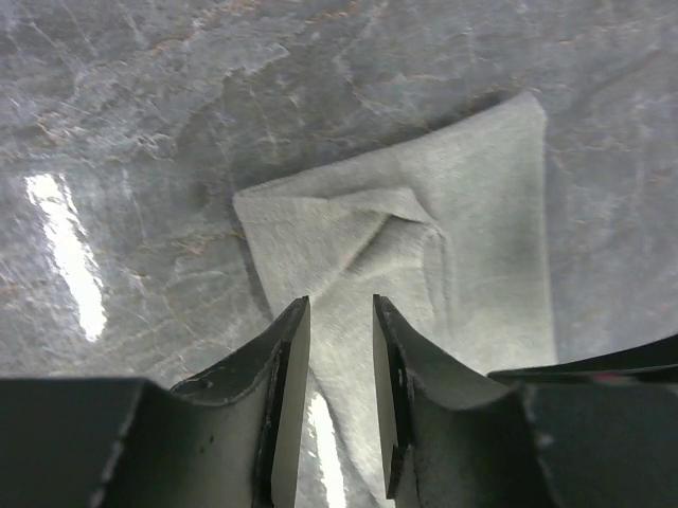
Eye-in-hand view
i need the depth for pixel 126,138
159 mm
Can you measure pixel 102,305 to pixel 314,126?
120 mm
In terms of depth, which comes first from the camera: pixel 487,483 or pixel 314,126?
Pixel 487,483
